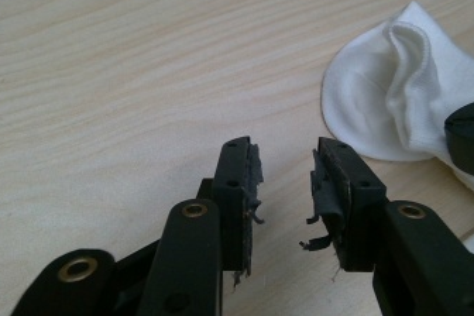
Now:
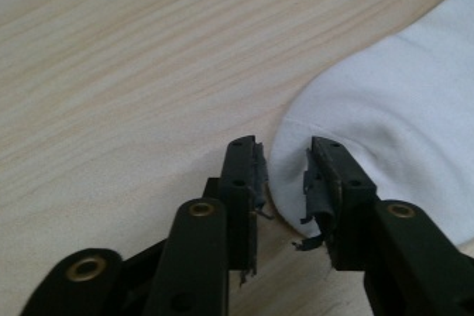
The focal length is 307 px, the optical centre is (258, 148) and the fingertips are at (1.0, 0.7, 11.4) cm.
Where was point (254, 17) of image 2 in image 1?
[280, 35]
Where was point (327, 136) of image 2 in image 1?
[335, 136]
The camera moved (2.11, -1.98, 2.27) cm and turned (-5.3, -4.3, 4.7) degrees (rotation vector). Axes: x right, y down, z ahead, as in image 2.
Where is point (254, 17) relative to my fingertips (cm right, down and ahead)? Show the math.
Match in image 1: (280, 35)
Lens distortion: small
Corrected for the turn = (280, 35) rotated by (5.3, 4.3, -4.7) degrees = (294, -2)
Disparity in x = 294 - 254 = 40 px
Pixels from centre = 294 - 258 = 36 px
Depth = (focal length * move right - pixels from centre * move ahead) / disparity = (307 * 2.11 - 36 * 2.27) / 40 = (647.77 - 81.72) / 40 = 566.05 / 40 = 14.2 cm
Right of the camera = (x - centre x) * depth / focal length = (254 - 258) * 14.2 / 307 = -0.2 cm
Down from the camera = (y - centre y) * depth / focal length = (17 - 148) * 14.2 / 307 = -6.1 cm
From the fingertips = (right, down, depth) - fingertips = (-0.2, -6.1, 14.2) - (1.0, 0.7, 11.4) = (-1.2, -6.8, 2.8) cm
Between the fingers? no
